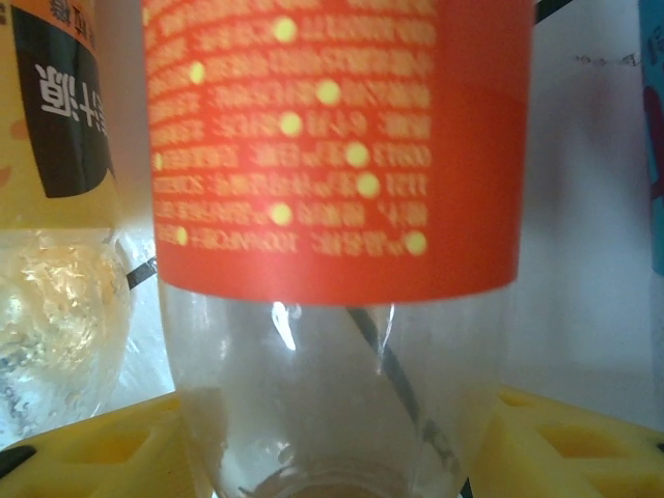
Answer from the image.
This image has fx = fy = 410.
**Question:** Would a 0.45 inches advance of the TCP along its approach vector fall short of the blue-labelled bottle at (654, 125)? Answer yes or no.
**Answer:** Yes

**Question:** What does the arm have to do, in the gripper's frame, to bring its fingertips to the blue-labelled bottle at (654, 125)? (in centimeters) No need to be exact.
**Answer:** Right 7 centimeters; up 6 centimeters; forward 2 centimeters

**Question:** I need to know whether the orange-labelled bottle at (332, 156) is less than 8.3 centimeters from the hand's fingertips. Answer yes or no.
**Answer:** Yes

